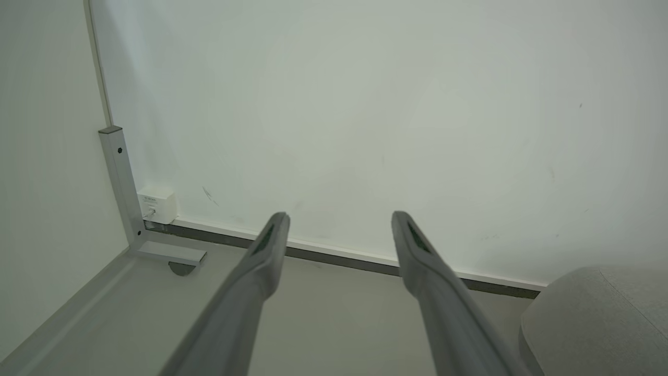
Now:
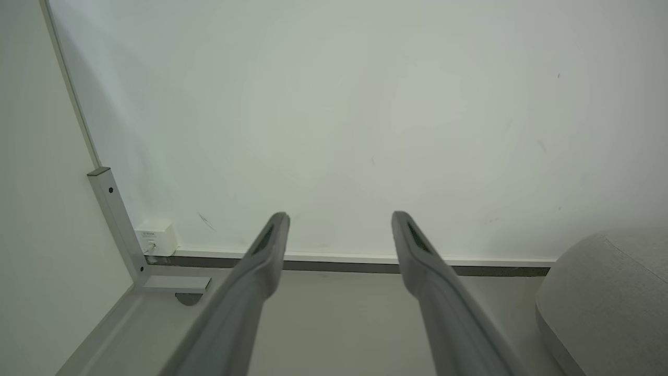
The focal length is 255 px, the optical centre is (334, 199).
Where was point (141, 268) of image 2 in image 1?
[138, 232]
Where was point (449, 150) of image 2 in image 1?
[460, 162]
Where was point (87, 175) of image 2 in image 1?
[99, 132]
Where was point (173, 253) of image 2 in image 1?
[171, 221]
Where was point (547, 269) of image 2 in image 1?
[536, 293]
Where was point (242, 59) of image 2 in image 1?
[269, 39]
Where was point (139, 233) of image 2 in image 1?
[141, 197]
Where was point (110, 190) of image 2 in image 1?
[119, 150]
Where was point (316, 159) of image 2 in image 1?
[327, 150]
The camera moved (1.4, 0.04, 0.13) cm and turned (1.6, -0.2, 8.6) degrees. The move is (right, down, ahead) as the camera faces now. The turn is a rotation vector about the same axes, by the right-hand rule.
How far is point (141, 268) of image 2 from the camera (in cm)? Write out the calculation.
In image 1: (138, 232)
Lens distortion: small
Without the rotation = (138, 232) rotated by (-1.6, 0.2, -8.6) degrees = (146, 268)
Parallax in x = 146 - 141 = 5 px, too small to triangulate
Depth ≈ 62.2 cm
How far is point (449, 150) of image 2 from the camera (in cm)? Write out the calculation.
In image 1: (460, 162)
Lens distortion: small
Without the rotation = (460, 162) rotated by (-1.6, 0.2, -8.6) degrees = (454, 151)
Parallax in x = 454 - 449 = 5 px, too small to triangulate
Depth ≈ 62.2 cm
